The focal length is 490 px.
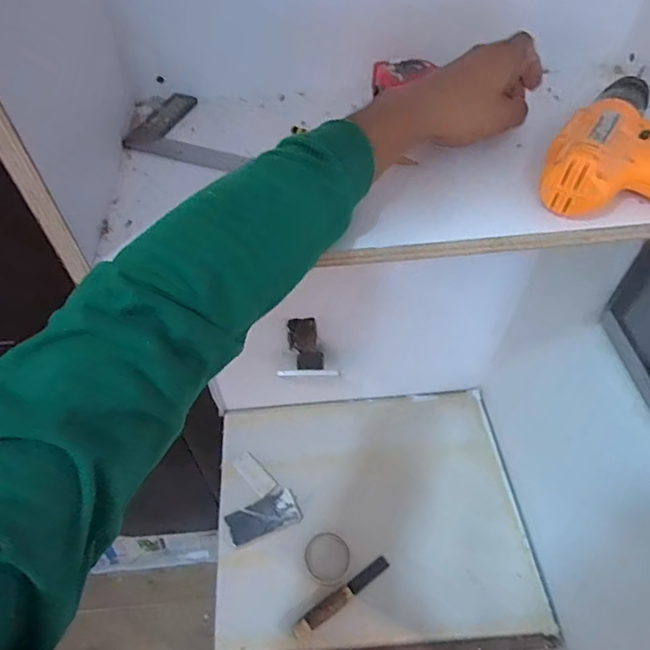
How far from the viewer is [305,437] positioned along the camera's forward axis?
3.553 feet

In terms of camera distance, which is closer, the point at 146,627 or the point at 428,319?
the point at 428,319

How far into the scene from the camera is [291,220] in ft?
1.138

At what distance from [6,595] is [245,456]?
2.681 feet

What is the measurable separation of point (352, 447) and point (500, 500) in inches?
12.13

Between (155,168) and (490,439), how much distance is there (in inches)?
34.52

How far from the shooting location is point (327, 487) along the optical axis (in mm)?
998

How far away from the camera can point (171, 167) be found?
474mm

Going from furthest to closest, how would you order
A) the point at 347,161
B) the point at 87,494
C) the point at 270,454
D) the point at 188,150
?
the point at 270,454
the point at 188,150
the point at 347,161
the point at 87,494

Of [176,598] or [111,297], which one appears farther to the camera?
[176,598]

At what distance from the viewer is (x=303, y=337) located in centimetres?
98.2

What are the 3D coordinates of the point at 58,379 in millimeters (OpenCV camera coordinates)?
(-132, 27, 238)

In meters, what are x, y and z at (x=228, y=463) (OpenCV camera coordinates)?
(-0.205, 0.295, 1.035)

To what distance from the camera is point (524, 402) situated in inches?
39.81

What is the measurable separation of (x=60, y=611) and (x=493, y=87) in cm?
47.9

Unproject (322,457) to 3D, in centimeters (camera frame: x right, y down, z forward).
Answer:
(-0.7, 27.9, 103.3)

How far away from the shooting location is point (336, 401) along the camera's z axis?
3.681 feet

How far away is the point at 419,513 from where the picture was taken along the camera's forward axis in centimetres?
96.4

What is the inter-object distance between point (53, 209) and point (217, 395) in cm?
76.9

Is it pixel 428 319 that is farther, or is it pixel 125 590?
pixel 125 590

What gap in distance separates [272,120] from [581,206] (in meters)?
0.322

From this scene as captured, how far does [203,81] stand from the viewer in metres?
0.586

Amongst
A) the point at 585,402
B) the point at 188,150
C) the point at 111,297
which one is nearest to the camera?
the point at 111,297
